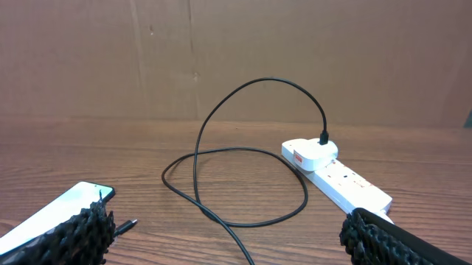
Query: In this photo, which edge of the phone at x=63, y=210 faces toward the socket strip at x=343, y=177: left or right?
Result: Right.
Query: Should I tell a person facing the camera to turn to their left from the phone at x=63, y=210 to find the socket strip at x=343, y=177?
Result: Yes.
